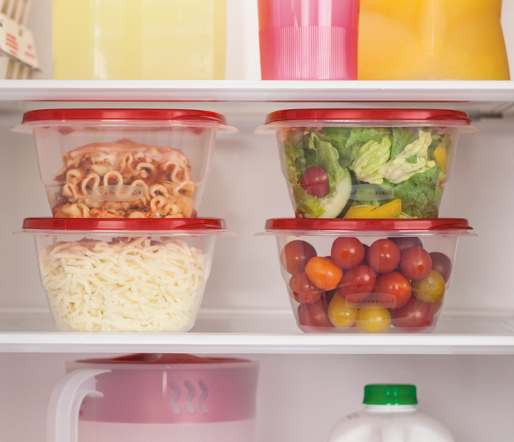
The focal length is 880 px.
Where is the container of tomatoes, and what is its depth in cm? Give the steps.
Pixel: (367, 272)
Edges: (282, 272), (451, 270)
Apparent size = √((451 − 282)² + (272 − 270)²) = 169 px
True size ≈ 13.2 cm
Depth = focal length × true size / apparent size = 880 × 13.2 / 169 = 68.7 cm
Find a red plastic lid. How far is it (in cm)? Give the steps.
Pixel: (370, 115)
Edges: (267, 115), (469, 118)
Apparent size = √((469 − 267)² + (118 − 115)²) = 202 px
True size ≈ 15.7 cm
Depth = focal length × true size / apparent size = 880 × 15.7 / 202 = 68.4 cm
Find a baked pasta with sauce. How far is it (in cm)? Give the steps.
Pixel: (124, 182)
Edges: (56, 181), (196, 183)
Apparent size = √((196 − 56)² + (183 − 181)²) = 140 px
True size ≈ 10.9 cm
Depth = focal length × true size / apparent size = 880 × 10.9 / 140 = 68.5 cm
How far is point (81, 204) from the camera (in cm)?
68.7
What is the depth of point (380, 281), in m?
0.684
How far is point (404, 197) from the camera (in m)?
0.693
